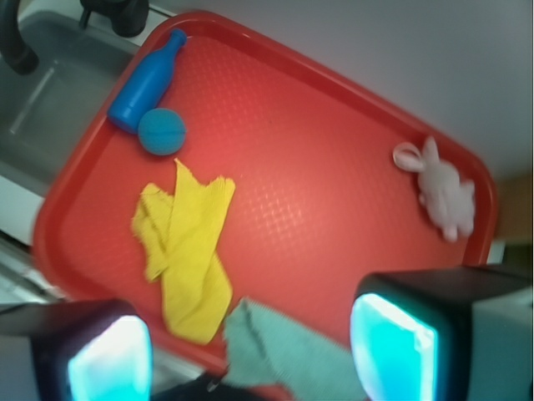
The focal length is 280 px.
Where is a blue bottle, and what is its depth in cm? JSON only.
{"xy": [142, 92], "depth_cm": 23.7}
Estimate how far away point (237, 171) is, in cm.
25.9
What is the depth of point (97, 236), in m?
0.237
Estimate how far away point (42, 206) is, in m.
0.220
